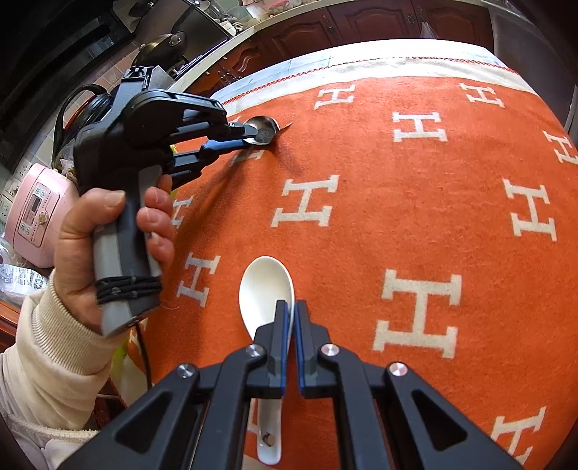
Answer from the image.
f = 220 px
depth gap point 318,177 vs point 397,247 (millimetres) ... 48
point 261,301 camera depth (millimetres) ... 139
point 207,92 depth (millimetres) ... 534
depth to point 399,352 (millimetres) ... 95
point 197,167-point 411,418 closer to camera ... point 411,418
